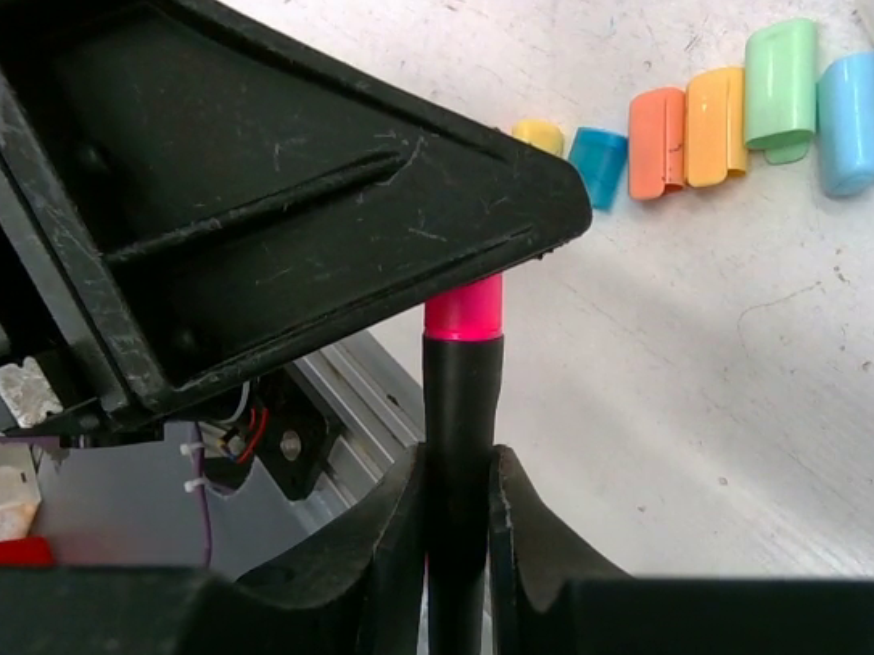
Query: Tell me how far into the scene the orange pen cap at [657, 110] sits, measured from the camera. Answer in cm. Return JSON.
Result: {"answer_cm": 24.4}
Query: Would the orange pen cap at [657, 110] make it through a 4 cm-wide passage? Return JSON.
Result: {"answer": true}
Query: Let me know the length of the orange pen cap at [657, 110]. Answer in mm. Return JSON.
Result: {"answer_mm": 42}
